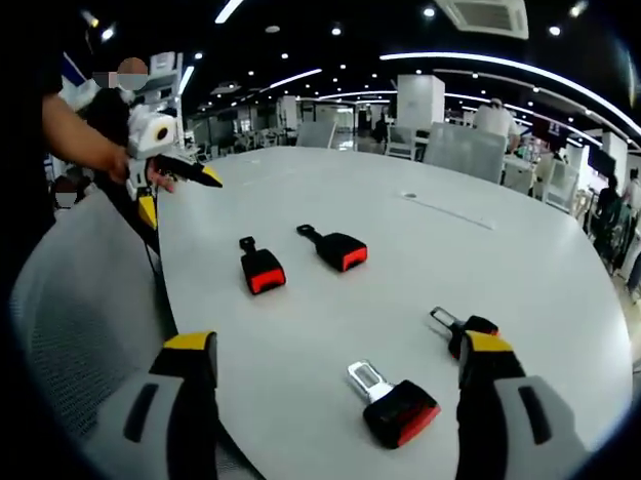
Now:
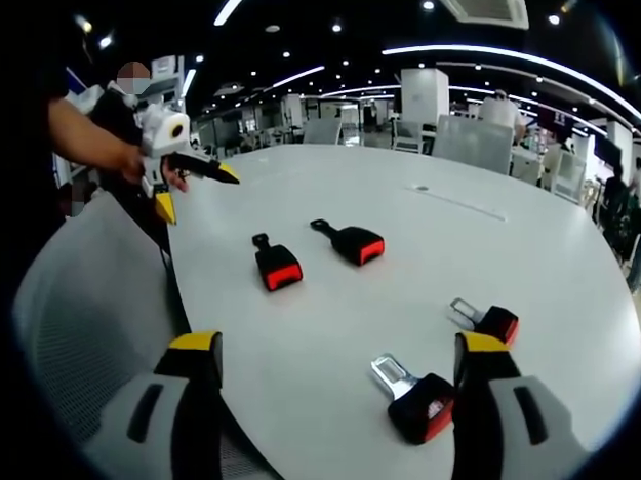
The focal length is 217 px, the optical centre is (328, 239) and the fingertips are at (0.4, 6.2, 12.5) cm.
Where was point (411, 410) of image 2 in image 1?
[386, 415]
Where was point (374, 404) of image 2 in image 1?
[351, 408]
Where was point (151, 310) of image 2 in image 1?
[139, 310]
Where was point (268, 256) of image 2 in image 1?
[253, 260]
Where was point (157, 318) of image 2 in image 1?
[146, 318]
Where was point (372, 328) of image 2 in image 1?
[351, 334]
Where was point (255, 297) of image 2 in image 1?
[240, 300]
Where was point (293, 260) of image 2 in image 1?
[277, 264]
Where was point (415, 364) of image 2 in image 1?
[392, 370]
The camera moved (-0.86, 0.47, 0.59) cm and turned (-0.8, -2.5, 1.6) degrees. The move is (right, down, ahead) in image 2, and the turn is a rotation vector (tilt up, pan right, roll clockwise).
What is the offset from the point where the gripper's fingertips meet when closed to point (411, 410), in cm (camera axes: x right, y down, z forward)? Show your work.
Match in image 1: (386, 415)
Lens distortion: too large to triangulate
Depth by eye ~ 10.8 cm
Right of the camera ~ 5.9 cm
Down from the camera ~ 12.0 cm
Offset = (right, down, depth) - fingertips = (5.9, 12.0, 10.8) - (0.4, 6.2, 12.5) = (5.5, 5.8, -1.7) cm
Between the fingers? no
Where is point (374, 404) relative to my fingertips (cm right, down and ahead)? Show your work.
Match in image 1: (351, 408)
Lens distortion: too large to triangulate
Depth by eye ~ 13.4 cm
Right of the camera ~ 3.8 cm
Down from the camera ~ 13.3 cm
Offset = (right, down, depth) - fingertips = (3.8, 13.3, 13.4) - (0.4, 6.2, 12.5) = (3.4, 7.1, 0.9) cm
Between the fingers? no
